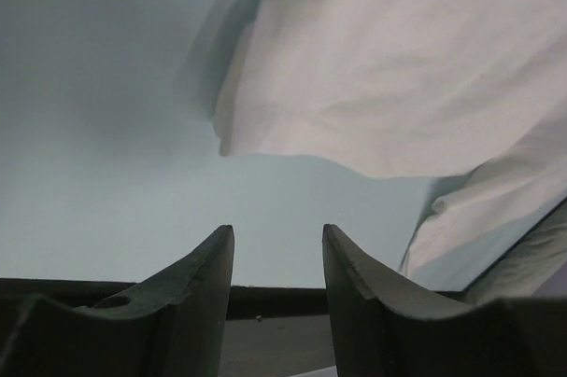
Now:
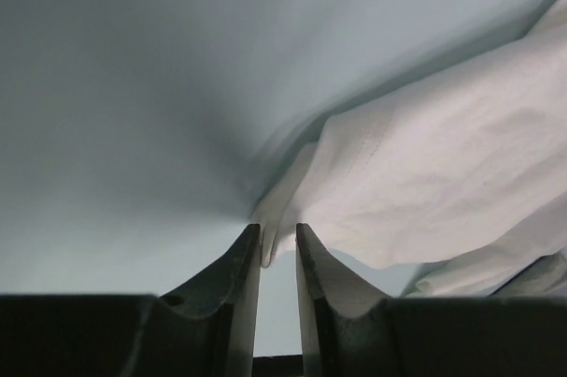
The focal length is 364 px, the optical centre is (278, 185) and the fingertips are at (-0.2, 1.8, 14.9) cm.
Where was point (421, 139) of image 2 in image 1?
[372, 2]
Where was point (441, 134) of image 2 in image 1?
out of view
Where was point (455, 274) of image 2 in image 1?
[471, 189]
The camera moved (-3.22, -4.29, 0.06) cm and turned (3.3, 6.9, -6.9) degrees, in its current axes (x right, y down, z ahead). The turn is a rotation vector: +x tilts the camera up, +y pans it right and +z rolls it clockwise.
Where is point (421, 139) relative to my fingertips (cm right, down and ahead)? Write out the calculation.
In image 1: (372, 2)
Lens distortion: small
With the camera's turn undone = (372, 2) rotated by (-3.3, -6.9, 6.9) degrees = (344, 41)
Disparity in y = 41 - 139 = -98 px
Pixels from centre = 41 - 185 = -144 px
Depth = (focal length * move down - pixels from centre * move ahead) / disparity = (364 * (-4.29) - (-144) * 0.06) / (-98) = (-1561.56 - (-8.64)) / (-98) = -1552.92 / (-98) = 15.8 cm
Right of the camera = (x - centre x) * depth / focal length = (421 - 278) * 15.8 / 364 = 6.2 cm
Down from the camera = (y - centre y) * depth / focal length = (139 - 185) * 15.8 / 364 = -2.0 cm
From the fingertips = (right, down, depth) - fingertips = (6.2, -2.0, 15.8) - (-0.2, 1.8, 14.9) = (6.4, -3.8, 0.9) cm
Between the fingers? no
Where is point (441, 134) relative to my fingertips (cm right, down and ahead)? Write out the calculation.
In image 1: out of view, so can't triangulate
Estimated depth: about 15.7 cm
Right of the camera = (x - centre x) * depth / focal length = (441 - 278) * 15.7 / 364 = 7.0 cm
Down from the camera = (y - centre y) * depth / focal length = (134 - 185) * 15.7 / 364 = -2.2 cm
From the fingertips = (right, down, depth) - fingertips = (7.0, -2.2, 15.7) - (-0.2, 1.8, 14.9) = (7.2, -4.0, 0.8) cm
Between the fingers? no
